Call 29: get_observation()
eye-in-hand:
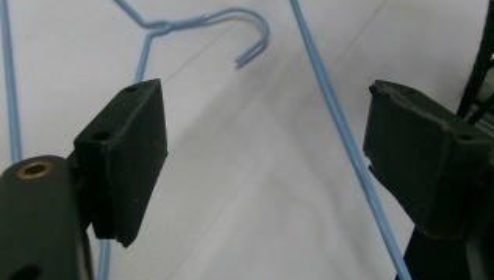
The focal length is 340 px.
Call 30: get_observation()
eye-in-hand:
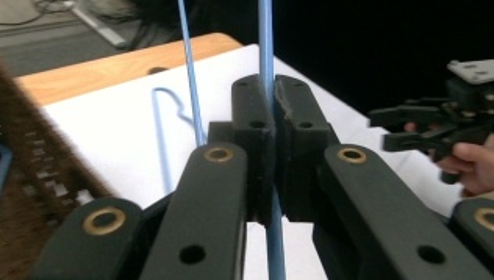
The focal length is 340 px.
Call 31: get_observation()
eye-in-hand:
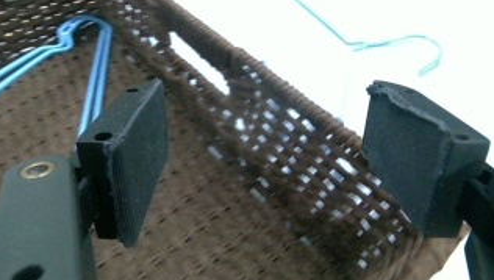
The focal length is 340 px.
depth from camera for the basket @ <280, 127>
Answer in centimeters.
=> 20.6
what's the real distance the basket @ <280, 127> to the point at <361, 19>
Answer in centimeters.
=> 28.0
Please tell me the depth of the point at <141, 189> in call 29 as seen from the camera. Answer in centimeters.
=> 9.2
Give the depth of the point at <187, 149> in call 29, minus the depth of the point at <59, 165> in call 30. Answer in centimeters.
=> -4.8
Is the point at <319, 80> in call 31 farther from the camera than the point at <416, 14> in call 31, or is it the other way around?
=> point at <416, 14> in call 31
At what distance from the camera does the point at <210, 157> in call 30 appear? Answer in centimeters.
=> 8.0
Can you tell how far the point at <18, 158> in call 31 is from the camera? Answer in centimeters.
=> 27.9
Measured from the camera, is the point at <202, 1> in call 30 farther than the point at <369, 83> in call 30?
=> yes
